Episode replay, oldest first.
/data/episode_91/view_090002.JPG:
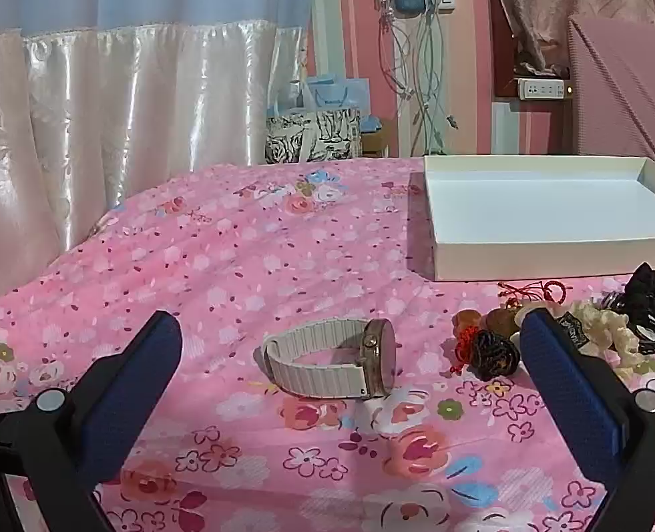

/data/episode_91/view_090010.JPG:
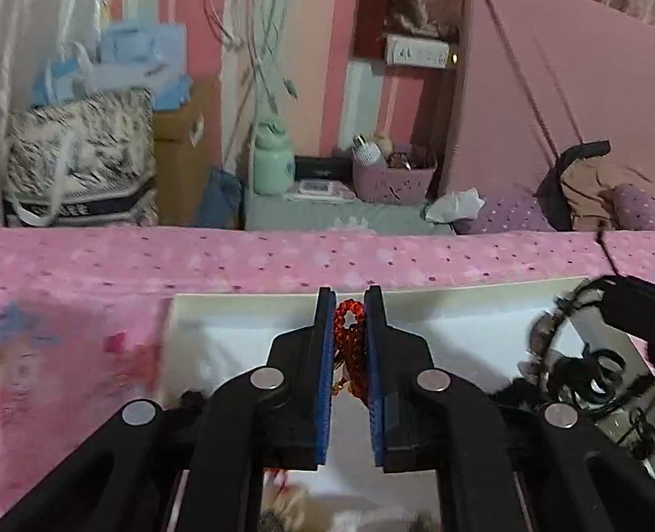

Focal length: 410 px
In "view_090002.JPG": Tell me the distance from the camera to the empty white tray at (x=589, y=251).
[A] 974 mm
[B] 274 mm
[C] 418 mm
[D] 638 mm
[B]
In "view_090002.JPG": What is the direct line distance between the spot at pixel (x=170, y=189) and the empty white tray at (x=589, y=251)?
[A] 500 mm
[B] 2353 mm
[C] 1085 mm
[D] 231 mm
[A]
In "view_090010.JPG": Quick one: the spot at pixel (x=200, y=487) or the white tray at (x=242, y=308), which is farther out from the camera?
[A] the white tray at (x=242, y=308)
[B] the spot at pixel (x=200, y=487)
[A]
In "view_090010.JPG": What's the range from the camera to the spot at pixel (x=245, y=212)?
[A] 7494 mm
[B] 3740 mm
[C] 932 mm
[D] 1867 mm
[C]
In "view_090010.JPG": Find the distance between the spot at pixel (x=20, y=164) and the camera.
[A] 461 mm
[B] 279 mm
[A]
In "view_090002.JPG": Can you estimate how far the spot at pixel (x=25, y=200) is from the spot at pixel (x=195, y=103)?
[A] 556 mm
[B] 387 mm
[B]
